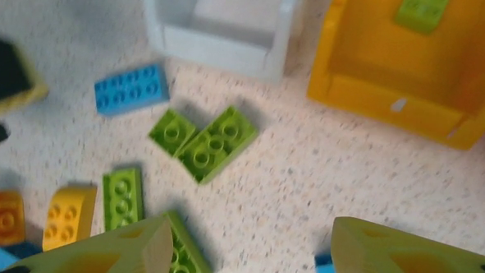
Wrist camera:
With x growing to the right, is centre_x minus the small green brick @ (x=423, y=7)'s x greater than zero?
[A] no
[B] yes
A
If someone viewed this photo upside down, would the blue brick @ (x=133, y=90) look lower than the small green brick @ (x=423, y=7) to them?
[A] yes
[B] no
B
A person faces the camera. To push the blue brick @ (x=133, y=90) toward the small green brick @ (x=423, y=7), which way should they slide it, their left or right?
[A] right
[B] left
B
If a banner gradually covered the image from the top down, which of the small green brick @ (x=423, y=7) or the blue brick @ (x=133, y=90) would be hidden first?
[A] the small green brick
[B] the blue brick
A
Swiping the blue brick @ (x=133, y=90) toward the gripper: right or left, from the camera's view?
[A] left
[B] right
B
